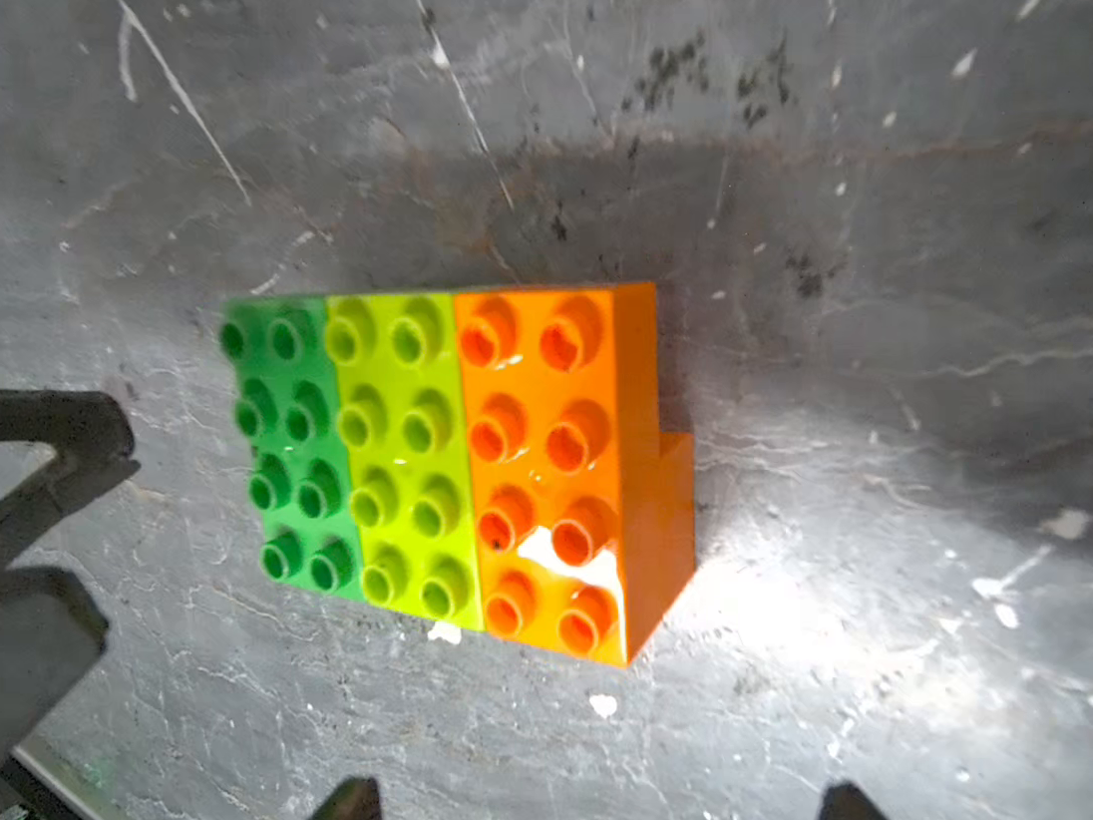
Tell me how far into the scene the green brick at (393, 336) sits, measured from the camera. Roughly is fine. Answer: 0.12 m
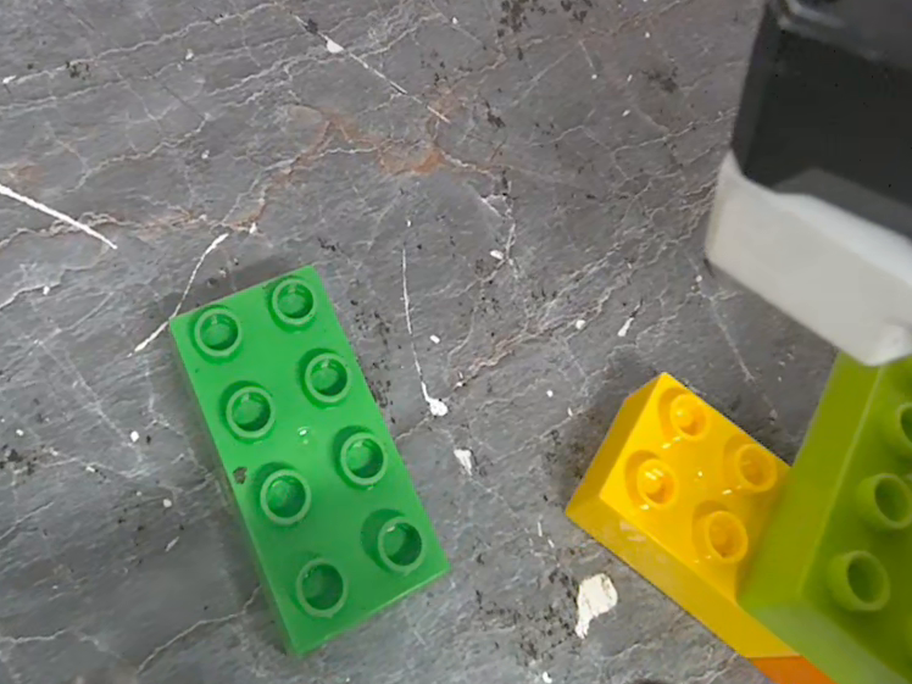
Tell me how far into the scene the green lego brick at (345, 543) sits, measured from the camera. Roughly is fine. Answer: 0.15 m
